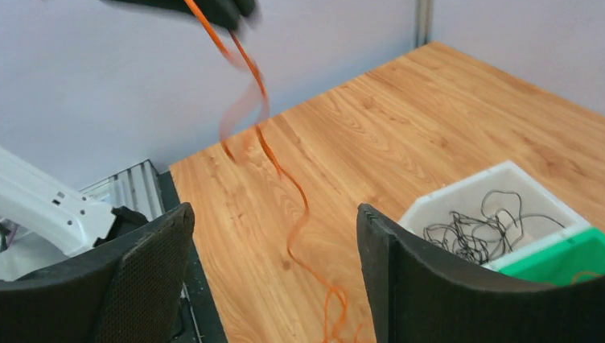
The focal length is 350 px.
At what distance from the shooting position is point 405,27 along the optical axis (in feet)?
2.797

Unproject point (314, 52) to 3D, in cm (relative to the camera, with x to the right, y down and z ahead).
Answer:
(2.8, -26.7, 77.6)

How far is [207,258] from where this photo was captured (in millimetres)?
547

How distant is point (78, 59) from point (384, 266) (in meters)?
0.659

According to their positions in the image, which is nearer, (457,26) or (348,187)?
(348,187)

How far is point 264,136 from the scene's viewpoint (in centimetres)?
73.1

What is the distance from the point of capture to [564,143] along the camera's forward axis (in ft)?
1.883

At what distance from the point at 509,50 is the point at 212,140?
650 millimetres

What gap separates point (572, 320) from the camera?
0.138 feet

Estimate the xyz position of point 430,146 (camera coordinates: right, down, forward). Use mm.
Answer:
(229, -45, 625)

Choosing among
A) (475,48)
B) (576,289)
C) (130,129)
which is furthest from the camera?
(475,48)

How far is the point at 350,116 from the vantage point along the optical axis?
72.4cm

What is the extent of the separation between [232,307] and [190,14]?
42.4 centimetres

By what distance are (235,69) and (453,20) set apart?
50.6 cm

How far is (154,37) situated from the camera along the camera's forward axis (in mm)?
607

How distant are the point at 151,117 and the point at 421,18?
0.670m

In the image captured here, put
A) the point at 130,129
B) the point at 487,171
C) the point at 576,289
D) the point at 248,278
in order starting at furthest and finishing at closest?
the point at 130,129
the point at 248,278
the point at 487,171
the point at 576,289

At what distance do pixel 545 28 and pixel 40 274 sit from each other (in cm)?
78.2

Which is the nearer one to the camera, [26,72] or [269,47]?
[26,72]

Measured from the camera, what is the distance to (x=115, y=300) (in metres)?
0.080

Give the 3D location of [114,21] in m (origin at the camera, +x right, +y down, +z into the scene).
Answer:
(-0.317, -0.253, 0.564)

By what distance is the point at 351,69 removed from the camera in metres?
0.851

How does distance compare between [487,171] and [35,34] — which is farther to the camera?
[35,34]
